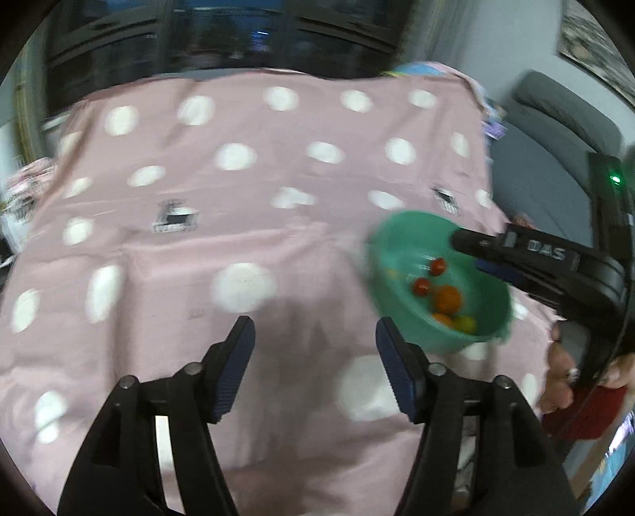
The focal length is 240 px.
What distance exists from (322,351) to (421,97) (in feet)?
2.224

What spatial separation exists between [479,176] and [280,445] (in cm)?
76.9

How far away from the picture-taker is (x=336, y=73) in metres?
1.178

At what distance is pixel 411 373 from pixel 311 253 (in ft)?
0.785

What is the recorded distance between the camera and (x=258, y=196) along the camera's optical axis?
0.394 metres

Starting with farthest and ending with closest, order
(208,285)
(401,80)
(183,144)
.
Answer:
1. (401,80)
2. (183,144)
3. (208,285)

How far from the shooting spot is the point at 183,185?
38.3 cm

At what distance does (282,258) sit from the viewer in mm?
314

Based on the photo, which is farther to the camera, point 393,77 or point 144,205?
point 393,77

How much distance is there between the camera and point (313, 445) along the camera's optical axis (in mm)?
171

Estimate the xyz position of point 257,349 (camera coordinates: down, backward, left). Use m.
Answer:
(0.091, -0.231, 0.062)

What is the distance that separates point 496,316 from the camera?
0.244m

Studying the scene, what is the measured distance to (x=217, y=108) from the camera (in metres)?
0.431

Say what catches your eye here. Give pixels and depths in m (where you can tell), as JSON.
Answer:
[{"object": "green bowl", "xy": [400, 253], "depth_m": 0.345}, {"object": "grey sofa", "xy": [555, 131]}, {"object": "pink cloth", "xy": [238, 223], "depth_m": 0.330}]

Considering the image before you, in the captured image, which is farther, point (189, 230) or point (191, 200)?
point (191, 200)

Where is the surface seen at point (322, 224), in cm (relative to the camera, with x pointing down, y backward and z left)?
(-5.0, -33.2, -0.6)

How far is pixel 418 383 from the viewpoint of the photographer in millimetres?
67

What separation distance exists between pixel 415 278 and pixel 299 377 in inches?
8.45
